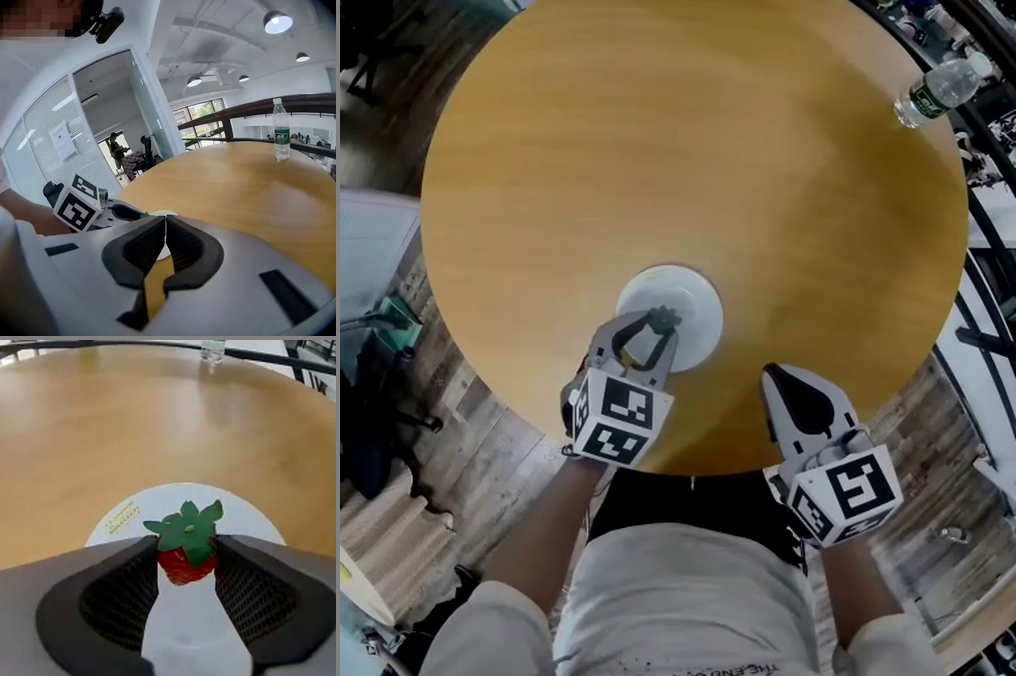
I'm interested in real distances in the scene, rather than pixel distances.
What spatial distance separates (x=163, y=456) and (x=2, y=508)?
176mm

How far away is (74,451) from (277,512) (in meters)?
0.229

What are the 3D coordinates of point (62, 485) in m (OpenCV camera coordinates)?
(-0.105, -0.017, 0.200)

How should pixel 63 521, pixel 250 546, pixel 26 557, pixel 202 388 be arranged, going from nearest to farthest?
pixel 250 546, pixel 26 557, pixel 63 521, pixel 202 388

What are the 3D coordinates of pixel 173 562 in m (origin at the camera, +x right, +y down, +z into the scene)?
(0.003, 0.029, 0.112)

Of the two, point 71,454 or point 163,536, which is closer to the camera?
point 163,536

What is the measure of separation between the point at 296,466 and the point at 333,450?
0.303 feet

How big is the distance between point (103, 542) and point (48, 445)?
0.525 feet

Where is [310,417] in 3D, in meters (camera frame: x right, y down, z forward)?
(0.258, -0.146, 0.296)

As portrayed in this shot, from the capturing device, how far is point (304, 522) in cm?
17.8

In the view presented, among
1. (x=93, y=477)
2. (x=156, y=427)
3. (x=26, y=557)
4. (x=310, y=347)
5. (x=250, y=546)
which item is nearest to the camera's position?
(x=250, y=546)

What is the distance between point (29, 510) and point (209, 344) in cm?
52.0

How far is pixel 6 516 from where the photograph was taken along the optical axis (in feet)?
0.576

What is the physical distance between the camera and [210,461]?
0.225m

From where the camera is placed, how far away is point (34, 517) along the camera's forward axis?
0.178 m

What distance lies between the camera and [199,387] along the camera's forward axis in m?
0.347

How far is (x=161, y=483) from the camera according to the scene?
0.206 meters

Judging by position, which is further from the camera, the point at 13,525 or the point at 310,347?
the point at 310,347

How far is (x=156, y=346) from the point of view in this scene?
54.3cm

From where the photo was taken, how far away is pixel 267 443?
247 millimetres

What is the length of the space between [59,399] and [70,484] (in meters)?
0.208

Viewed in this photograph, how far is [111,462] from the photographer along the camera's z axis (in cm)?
22.1

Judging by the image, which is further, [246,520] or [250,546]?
[246,520]
